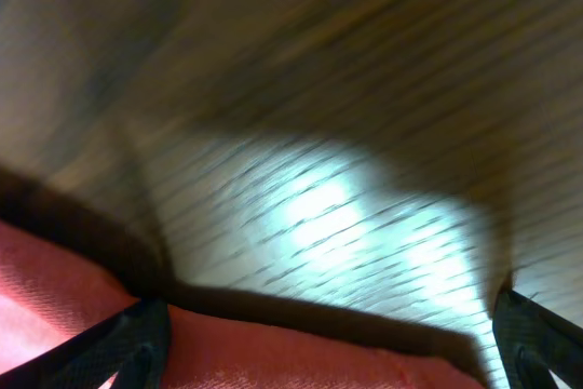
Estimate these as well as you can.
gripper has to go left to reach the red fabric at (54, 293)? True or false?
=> True
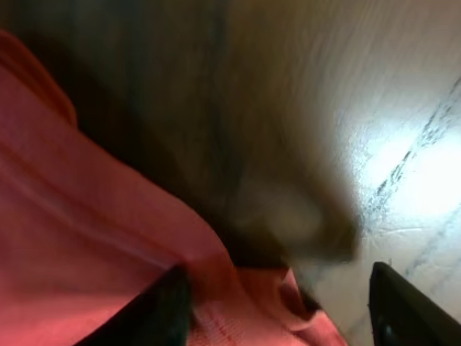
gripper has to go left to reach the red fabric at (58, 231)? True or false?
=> True
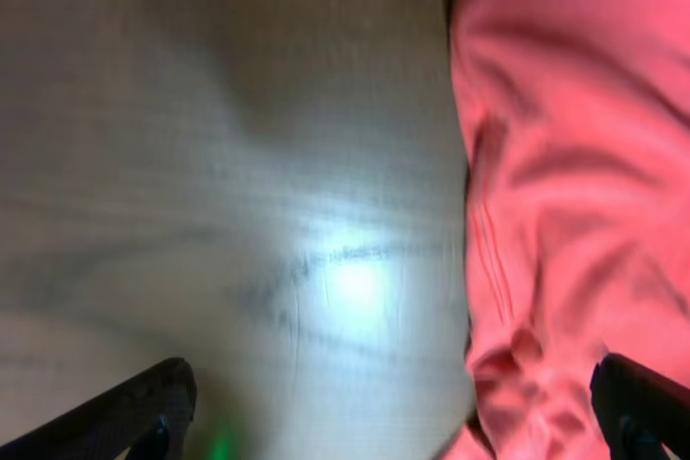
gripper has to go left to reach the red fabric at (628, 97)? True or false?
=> False
